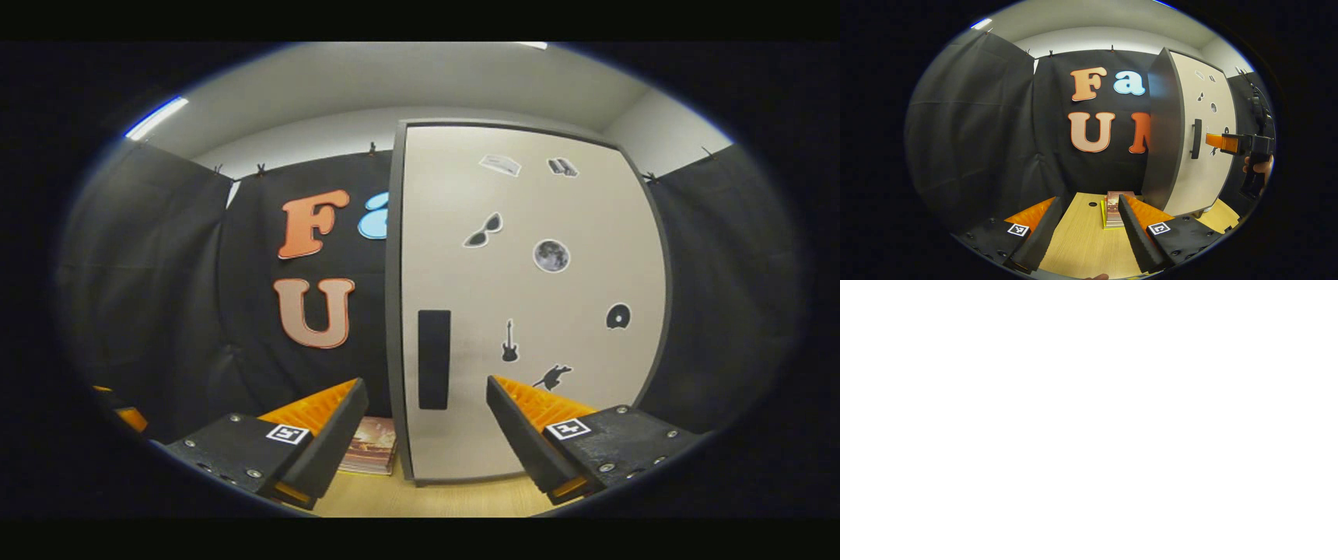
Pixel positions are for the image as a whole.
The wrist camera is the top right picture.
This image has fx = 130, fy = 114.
Between the handle at (1195, 139) and point (1050, 152), the distance is 884 millimeters.
Looking through the camera, the handle at (1195, 139) is about 278 millimeters away.
Looking through the camera, point (1093, 202) is about 756 millimeters away.
Point (1104, 135) has a depth from the camera of 843 millimeters.
In the real scene, point (1153, 202) and point (1181, 76) are separated by 607 millimeters, point to point.
Measured from the camera, point (1084, 182) sits behind point (1011, 152) by 266 millimeters.
Of point (1153, 202) and point (1050, 152), nearest the camera position is point (1153, 202).
Point (1181, 76) sits 283 millimeters from the camera.
